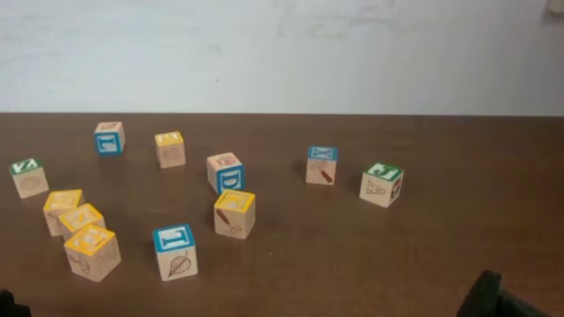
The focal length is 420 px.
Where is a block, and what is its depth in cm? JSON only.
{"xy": [176, 249], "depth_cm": 32.5}
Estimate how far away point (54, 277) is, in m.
0.345
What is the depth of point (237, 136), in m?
0.570
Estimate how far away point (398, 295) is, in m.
0.315
